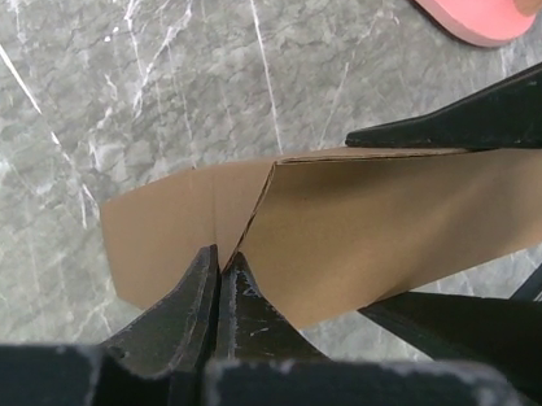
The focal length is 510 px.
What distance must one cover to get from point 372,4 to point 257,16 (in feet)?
0.420

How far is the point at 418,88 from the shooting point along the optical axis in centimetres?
48.6

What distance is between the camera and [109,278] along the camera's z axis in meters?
0.328

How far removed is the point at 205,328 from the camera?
0.087 meters

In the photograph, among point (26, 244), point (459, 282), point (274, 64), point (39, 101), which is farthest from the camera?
point (459, 282)

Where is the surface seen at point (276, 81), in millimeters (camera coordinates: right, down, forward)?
(4, -100, 417)

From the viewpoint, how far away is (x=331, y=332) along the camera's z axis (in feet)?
1.288

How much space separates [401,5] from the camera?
49.9cm

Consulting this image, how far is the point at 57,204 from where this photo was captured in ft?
1.057

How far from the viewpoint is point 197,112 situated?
37.9 cm

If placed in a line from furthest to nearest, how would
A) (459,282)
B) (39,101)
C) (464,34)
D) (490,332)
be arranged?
(464,34), (459,282), (39,101), (490,332)

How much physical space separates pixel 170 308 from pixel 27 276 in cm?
24.9

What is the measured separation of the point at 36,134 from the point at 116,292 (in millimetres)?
116

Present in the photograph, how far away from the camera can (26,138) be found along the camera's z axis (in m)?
0.321

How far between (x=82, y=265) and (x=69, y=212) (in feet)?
0.117

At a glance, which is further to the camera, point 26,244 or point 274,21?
point 274,21

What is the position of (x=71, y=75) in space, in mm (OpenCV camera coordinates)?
(-138, -88, 342)

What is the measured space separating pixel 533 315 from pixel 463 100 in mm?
88

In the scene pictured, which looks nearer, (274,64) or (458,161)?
(458,161)

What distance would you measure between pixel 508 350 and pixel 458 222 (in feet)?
0.225

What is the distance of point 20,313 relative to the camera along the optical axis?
11.82 inches

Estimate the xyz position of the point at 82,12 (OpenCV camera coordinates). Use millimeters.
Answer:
(-135, -137, 355)

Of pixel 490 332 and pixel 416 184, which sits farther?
pixel 416 184
